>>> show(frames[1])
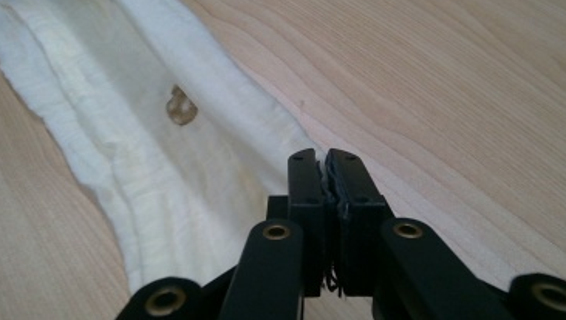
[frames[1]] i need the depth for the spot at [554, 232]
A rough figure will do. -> 146mm
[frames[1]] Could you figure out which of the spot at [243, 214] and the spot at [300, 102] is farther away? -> the spot at [300, 102]
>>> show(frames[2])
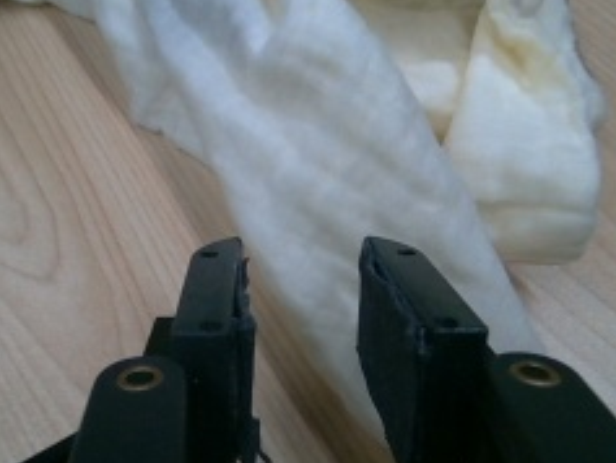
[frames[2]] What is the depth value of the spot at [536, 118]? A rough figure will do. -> 119mm
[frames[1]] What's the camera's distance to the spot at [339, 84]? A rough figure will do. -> 190mm
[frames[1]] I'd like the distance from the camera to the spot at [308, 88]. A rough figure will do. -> 189mm
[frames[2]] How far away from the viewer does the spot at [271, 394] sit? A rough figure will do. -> 124mm
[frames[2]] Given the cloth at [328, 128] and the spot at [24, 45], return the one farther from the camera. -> the spot at [24, 45]
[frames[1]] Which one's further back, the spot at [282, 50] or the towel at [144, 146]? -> the spot at [282, 50]
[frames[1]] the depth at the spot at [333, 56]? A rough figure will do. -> 200mm
